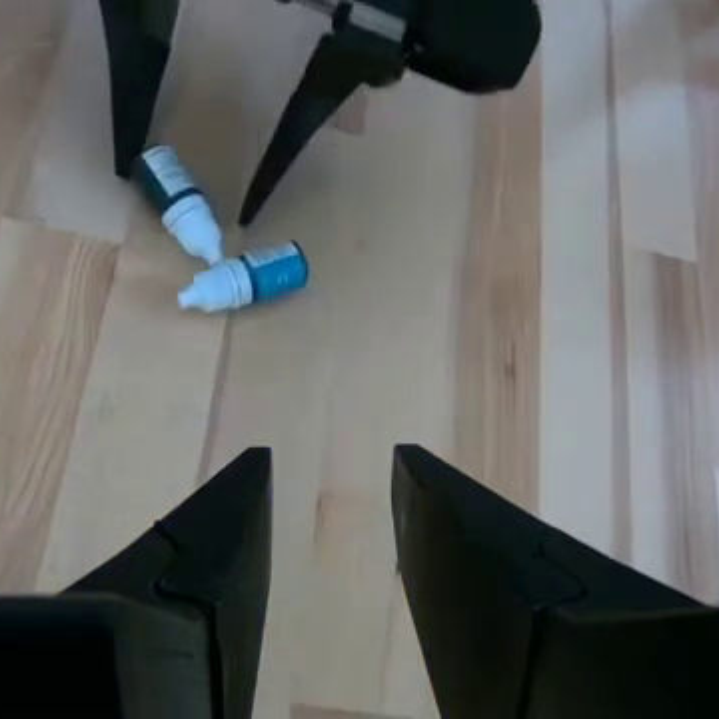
Determine if the end effector, advanced 7 inches along its pointing direction, would still be short of the white cap located at (190, 226).
Nope
Measure the gap from the fingertips to the blue label located at (276, 266).
5 inches
What two moves in the plane normal to the approach direction would put the TCP in line with the small bottle located at (164, 180)?
Left by 2 inches, up by 2 inches
what is distance of the small bottle located at (164, 180) to the camera
9 inches
Would the gripper have to move left or right to meet the white cap located at (190, 226)?
Left
